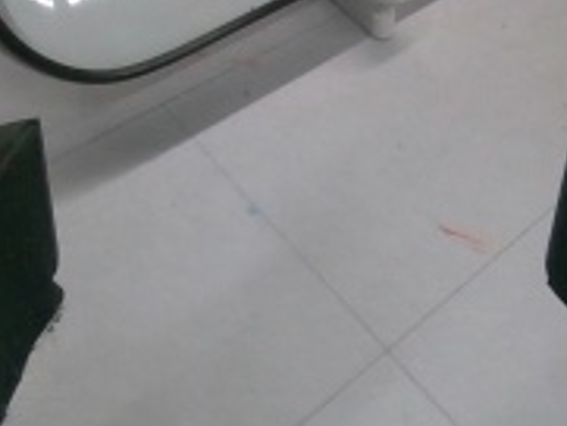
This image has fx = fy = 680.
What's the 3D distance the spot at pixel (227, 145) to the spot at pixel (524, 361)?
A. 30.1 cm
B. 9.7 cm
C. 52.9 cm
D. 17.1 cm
B
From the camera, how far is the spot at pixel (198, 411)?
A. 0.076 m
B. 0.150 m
B
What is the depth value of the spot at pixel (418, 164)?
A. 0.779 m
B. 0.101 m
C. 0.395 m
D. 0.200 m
D
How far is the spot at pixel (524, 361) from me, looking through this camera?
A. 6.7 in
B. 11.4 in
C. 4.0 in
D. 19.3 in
A
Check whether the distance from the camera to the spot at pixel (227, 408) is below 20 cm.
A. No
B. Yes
B
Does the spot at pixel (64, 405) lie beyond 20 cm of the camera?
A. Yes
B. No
B
